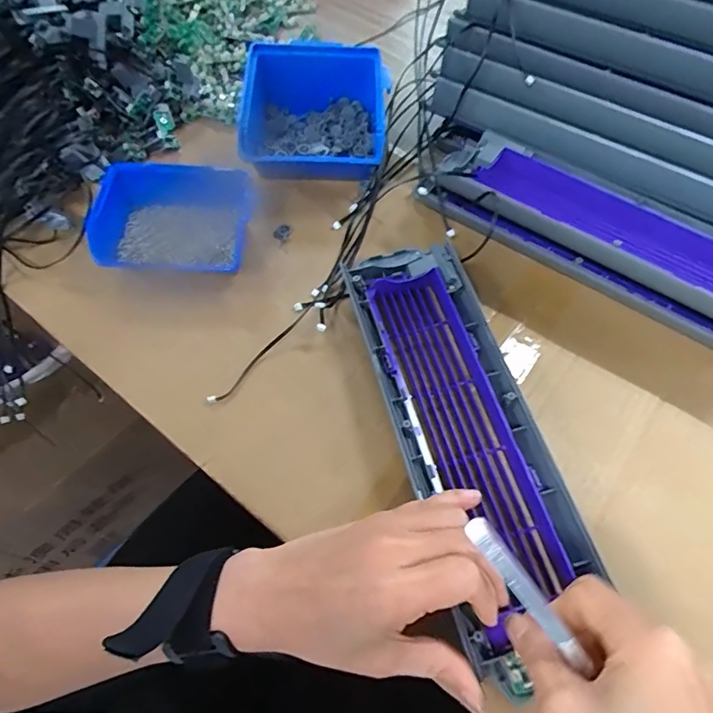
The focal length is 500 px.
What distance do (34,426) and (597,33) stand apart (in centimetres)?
71.8

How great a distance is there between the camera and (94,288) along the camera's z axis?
1.200 feet

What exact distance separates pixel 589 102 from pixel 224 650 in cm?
45.2

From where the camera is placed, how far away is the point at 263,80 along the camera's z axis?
43.3 cm

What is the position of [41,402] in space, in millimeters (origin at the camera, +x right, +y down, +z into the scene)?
(-385, 56, 605)

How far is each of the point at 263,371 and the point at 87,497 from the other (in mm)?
619

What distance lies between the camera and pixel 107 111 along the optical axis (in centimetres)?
45.8

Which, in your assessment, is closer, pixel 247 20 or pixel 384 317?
pixel 384 317

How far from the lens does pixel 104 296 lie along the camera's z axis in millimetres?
364

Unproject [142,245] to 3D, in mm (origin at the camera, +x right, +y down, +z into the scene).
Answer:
(-162, -85, 376)

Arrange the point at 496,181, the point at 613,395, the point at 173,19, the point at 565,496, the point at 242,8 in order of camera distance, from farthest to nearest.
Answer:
the point at 242,8
the point at 173,19
the point at 496,181
the point at 613,395
the point at 565,496

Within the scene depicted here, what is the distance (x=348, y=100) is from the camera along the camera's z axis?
1.561ft

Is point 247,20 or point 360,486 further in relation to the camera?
point 247,20

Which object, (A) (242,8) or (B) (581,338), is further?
(A) (242,8)

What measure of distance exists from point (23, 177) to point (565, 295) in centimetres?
42.6

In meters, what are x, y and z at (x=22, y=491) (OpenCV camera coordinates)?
(-0.437, 0.176, 0.648)

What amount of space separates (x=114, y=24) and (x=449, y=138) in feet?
1.025

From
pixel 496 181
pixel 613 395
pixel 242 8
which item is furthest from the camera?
pixel 242 8

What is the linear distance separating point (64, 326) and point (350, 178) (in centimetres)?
26.0

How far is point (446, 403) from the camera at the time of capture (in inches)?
13.28

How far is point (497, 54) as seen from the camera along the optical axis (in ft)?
1.260

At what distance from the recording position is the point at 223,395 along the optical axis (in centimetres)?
33.3

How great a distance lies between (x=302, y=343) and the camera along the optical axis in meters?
0.356
